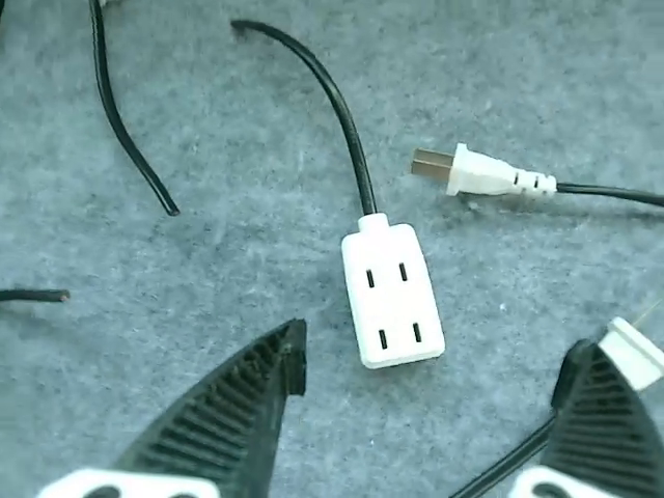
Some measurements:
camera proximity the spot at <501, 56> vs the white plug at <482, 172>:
The white plug at <482, 172>
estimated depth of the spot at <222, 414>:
9.2 centimeters
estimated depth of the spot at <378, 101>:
20.9 centimeters
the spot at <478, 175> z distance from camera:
17.7 centimeters
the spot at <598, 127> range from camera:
19.1 centimeters
